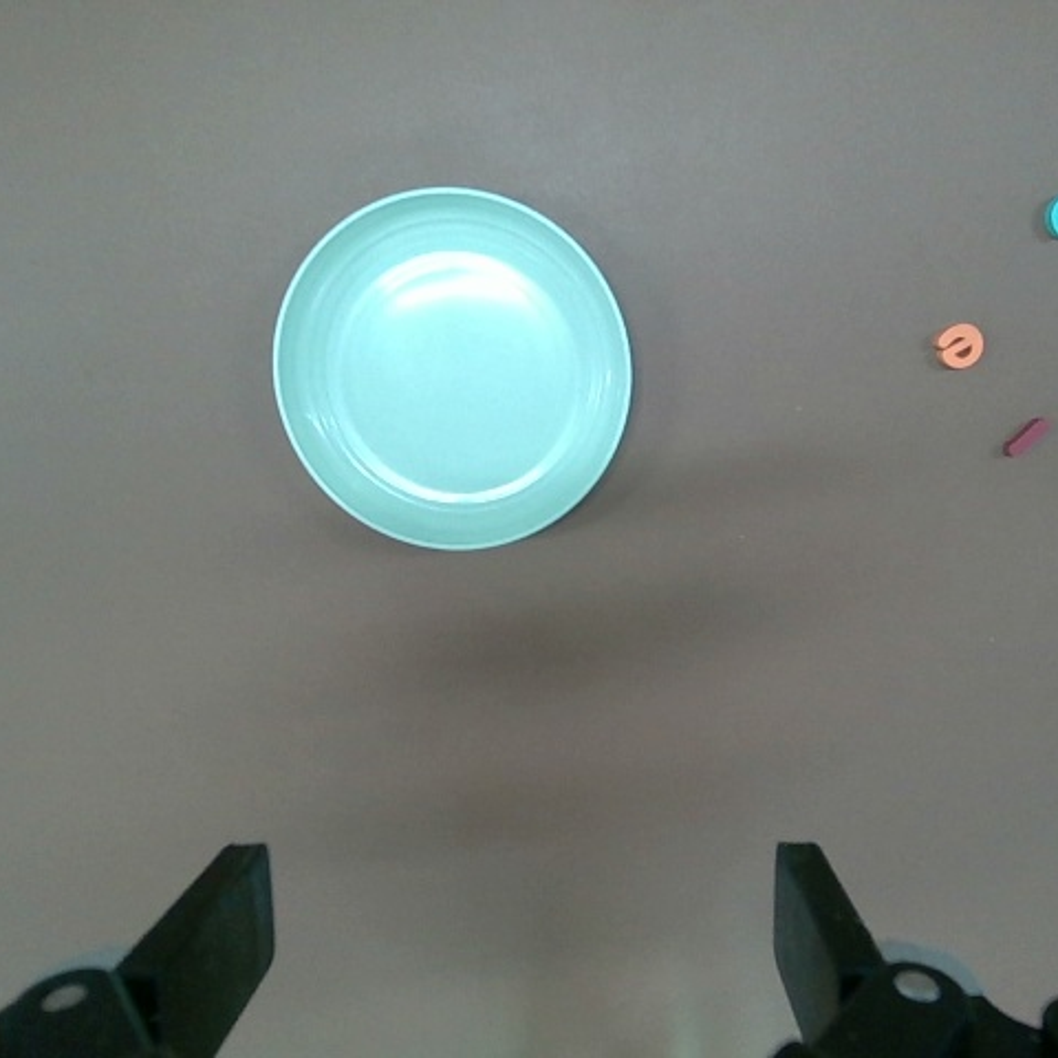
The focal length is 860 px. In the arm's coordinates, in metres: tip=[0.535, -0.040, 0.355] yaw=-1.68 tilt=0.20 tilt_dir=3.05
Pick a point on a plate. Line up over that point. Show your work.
Plate: at (452, 353)
Spot straight below the gripper: (558, 479)
Gap right in the picture: about -0.058 m
Gap up in the picture: about 0.072 m
Picture right, in the arm's axes = (cos(yaw), sin(yaw)) = (cos(-1.68), sin(-1.68)) = (-0.109, -0.994)
Picture up, in the arm's axes = (-sin(yaw), cos(yaw)) = (0.994, -0.109)
Move = gap right * picture right + gap up * picture up = -0.058 * (-0.109, -0.994) + 0.072 * (0.994, -0.109) = (0.078, 0.050) m
Target = tip + move = (0.535, -0.040) + (0.078, 0.050) = (0.613, 0.010) m
Length of the move = sqrt(0.078^2 + 0.050^2) = 0.093 m
Lined up before the move (within 0.02 m)? 0.093 >= 0.02, so no
